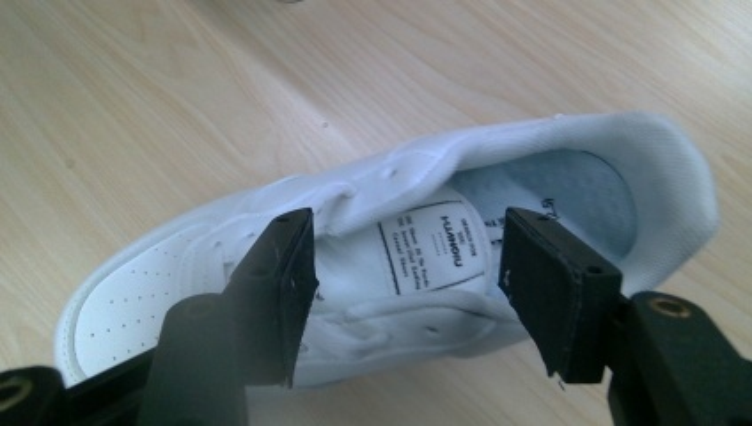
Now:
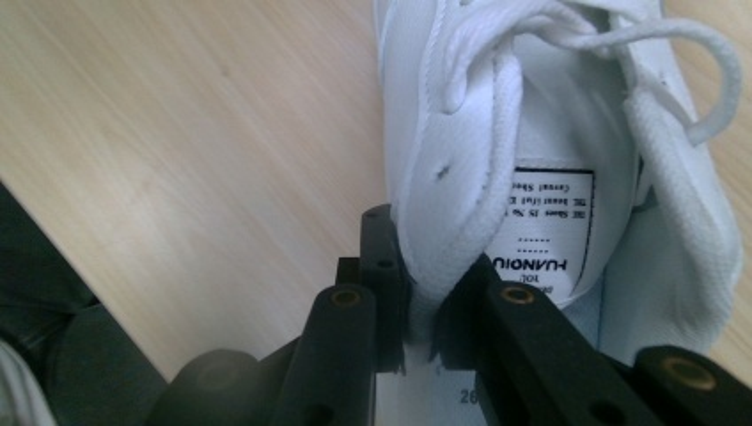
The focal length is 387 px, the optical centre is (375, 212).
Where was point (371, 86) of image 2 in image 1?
[204, 165]
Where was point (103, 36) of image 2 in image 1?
out of view
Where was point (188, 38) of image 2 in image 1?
[38, 138]
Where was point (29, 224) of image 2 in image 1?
out of view
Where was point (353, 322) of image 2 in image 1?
on the gripper
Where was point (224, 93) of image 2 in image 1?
[67, 183]
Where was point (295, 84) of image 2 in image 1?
[134, 170]
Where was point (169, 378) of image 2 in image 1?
out of view
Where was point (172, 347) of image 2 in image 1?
out of view
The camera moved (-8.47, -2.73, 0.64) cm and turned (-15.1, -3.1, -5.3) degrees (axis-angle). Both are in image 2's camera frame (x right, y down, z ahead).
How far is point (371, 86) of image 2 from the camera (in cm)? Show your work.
In image 1: (204, 165)
Lens distortion: small
Without the rotation = (204, 165) rotated by (15.1, 3.1, 5.3) degrees = (227, 42)
Parallax in x = 227 − 371 = -144 px
Pixels from centre = 227 − 375 = -148 px
Depth = (focal length × move right − pixels from centre × move ahead) / parallax = (387 × (-8.47) − (-148) × 0.64) / (-144) = (-3277.89 − (-94.72)) / (-144) = -3183.17 / (-144) = 22.1 cm
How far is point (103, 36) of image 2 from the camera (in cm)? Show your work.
In image 1: out of view, so can't triangulate
Depth ≈ 23.0 cm
